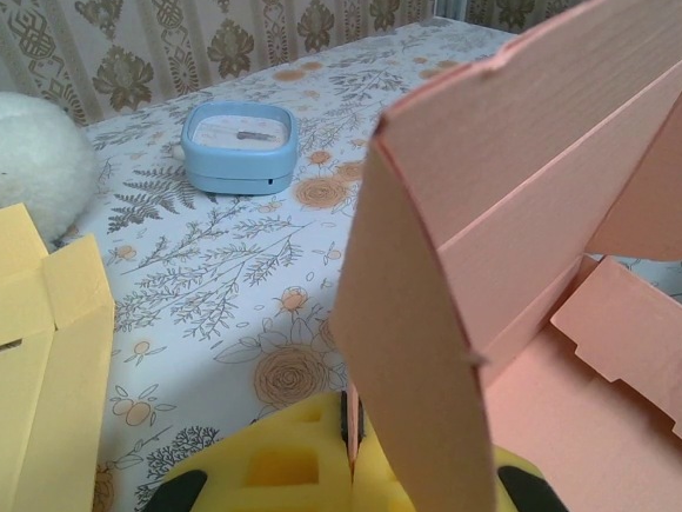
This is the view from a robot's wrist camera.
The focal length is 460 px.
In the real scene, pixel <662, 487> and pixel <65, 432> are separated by 245 mm, point to point.
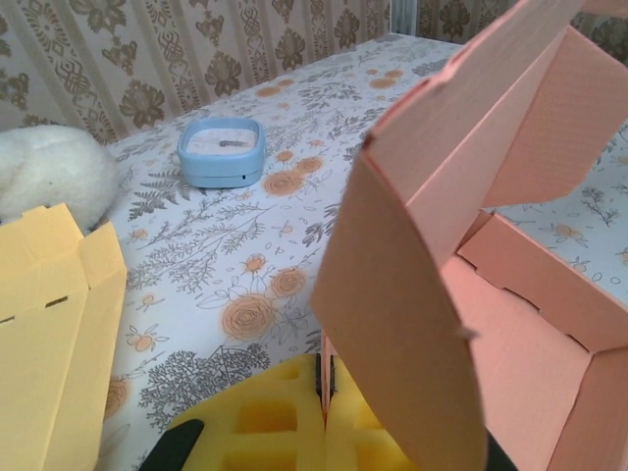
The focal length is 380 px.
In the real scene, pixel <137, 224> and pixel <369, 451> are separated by 381 mm, point to point.
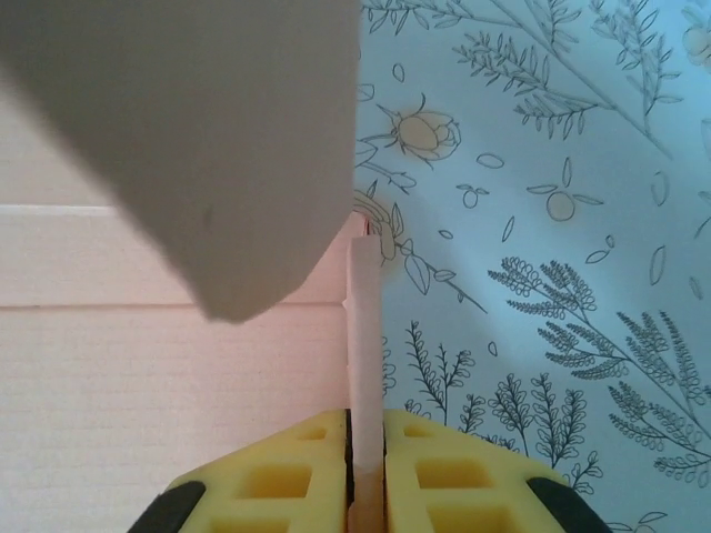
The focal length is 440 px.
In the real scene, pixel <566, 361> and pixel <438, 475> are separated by 74 mm, point to point.
